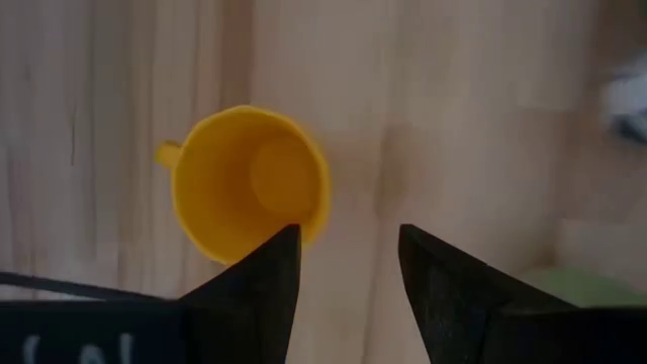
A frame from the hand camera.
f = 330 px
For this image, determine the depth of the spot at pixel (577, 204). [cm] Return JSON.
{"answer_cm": 24.1}
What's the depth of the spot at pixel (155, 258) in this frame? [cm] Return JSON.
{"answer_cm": 28.7}
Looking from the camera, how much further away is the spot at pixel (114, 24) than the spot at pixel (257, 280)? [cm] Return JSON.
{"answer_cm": 20.3}
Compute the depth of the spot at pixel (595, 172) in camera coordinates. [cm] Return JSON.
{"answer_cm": 23.7}
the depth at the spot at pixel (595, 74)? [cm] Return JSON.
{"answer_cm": 23.0}
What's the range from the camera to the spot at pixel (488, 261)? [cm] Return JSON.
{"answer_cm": 25.3}
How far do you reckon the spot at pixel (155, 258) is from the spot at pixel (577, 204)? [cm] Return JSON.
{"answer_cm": 34.5}
